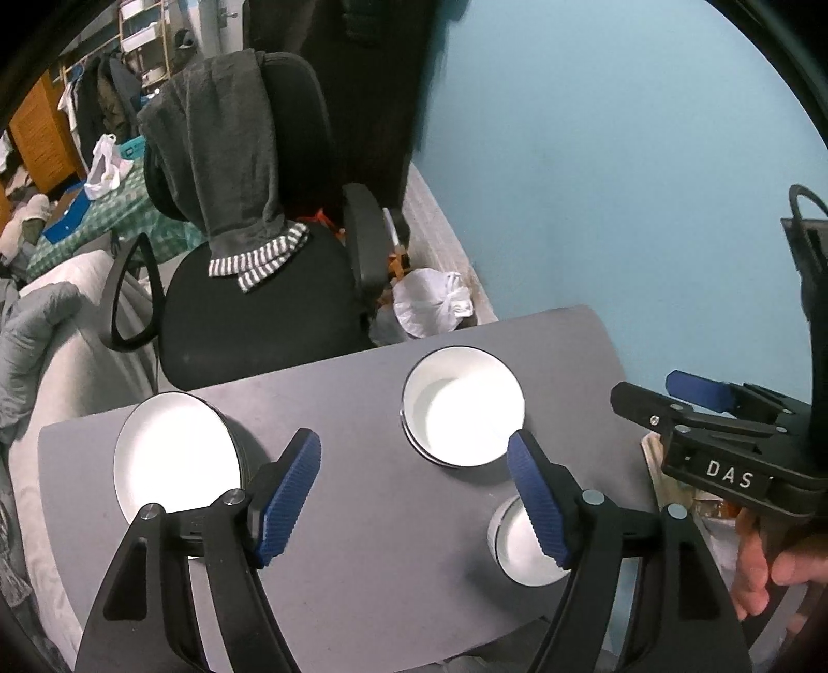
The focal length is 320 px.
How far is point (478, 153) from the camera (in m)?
0.604
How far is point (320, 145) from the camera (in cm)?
52.8
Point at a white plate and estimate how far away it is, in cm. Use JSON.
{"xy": [176, 458], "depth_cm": 25.8}
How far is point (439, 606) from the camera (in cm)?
25.6
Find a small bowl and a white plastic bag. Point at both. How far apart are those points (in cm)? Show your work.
Small bowl: at (464, 405), depth ≈ 32.5 cm
White plastic bag: at (432, 302), depth ≈ 79.5 cm
Difference in the image plane ≈ 17.5 cm
Depth difference = 79.5 − 32.5 = 47.0 cm
Straight-line distance = √(difference in the image plane² + depth difference²) = √(17.5² + 47.0²) = 50.2 cm
